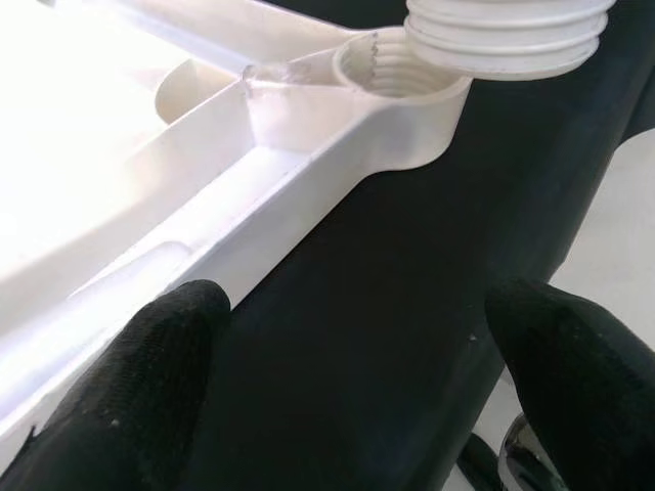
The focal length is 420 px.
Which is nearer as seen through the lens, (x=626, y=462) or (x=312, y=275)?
(x=626, y=462)

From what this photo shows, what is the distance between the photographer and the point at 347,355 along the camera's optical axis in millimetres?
142

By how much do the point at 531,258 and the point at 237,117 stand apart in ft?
0.46

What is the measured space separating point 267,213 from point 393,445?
8.4cm

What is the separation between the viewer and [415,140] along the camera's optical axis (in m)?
0.19

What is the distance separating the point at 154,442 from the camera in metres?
0.06

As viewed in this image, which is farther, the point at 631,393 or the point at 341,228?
the point at 341,228

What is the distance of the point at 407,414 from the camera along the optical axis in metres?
0.13

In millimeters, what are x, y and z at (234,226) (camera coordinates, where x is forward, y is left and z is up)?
(126, 29, 6)

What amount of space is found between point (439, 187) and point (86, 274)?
0.15 meters

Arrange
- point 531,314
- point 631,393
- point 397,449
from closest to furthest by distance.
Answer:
point 631,393 < point 531,314 < point 397,449

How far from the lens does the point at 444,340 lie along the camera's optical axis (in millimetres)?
147

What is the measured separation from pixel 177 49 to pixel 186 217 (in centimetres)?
9.2

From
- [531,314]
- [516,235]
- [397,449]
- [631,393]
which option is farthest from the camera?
[516,235]

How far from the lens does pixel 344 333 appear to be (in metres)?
0.15

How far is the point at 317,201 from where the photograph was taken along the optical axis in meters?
0.17

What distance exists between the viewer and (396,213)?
7.07 inches

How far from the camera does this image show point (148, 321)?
0.247ft

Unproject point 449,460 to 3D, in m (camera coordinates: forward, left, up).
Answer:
(0.135, -0.038, -0.070)

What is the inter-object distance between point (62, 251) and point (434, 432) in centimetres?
14.0

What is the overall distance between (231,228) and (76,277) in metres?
0.07

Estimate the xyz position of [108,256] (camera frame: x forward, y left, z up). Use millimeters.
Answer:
(162, 87, -4)
